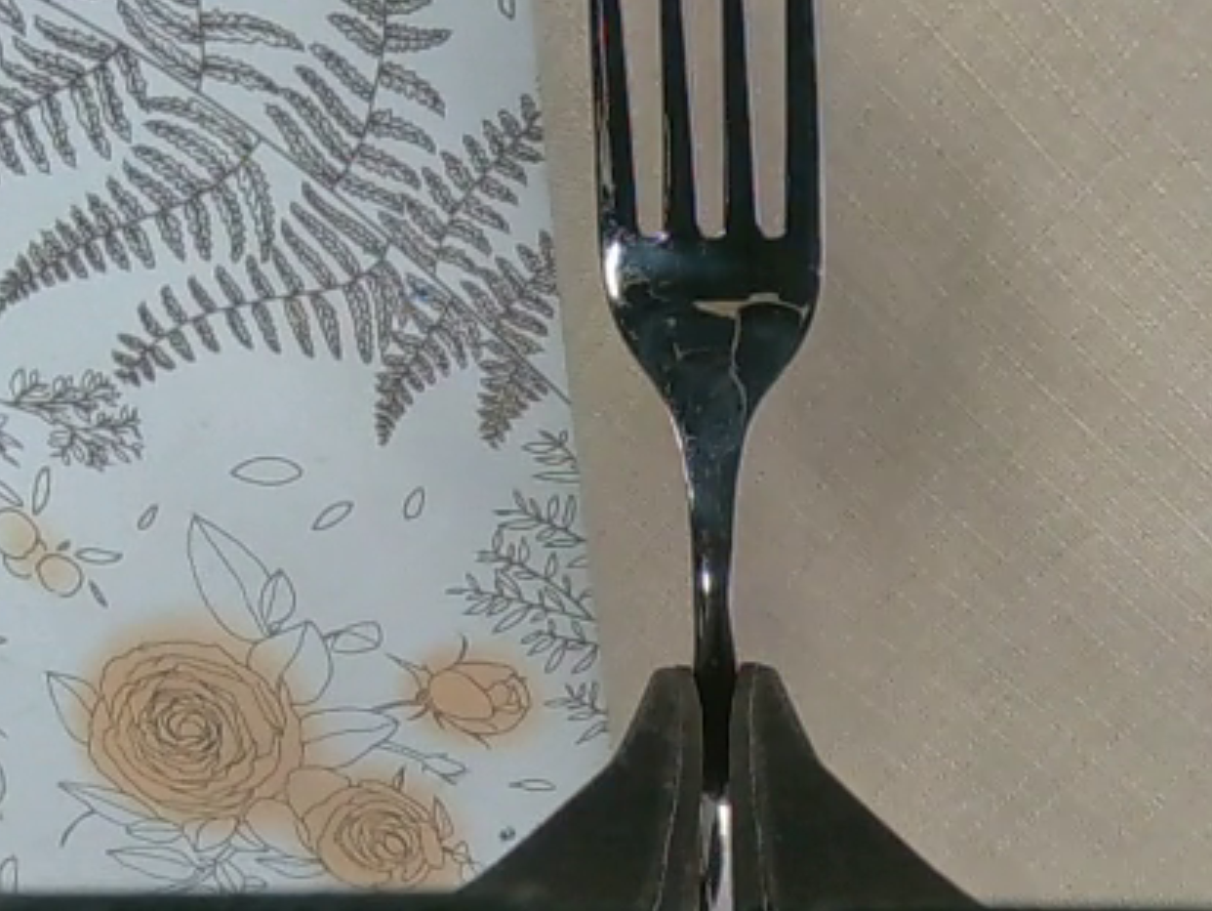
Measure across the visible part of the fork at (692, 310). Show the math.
Physical span ≈ 2.3 cm
Edges: (612, 313), (814, 306)
Span in the image = √((814 − 612)² + (313 − 306)²) = 202 px
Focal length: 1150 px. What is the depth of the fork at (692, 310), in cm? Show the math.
Distance from the camera = focal length × physical span / span in the image = 1150 × 2.3 / 202 = 13.1 cm
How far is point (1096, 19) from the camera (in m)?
0.17
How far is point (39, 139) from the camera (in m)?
0.18
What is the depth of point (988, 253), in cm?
18.5
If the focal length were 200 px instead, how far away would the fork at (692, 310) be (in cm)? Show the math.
Distance from the camera = focal length × physical span / span in the image = 200 × 2.3 / 202 = 2.3 cm
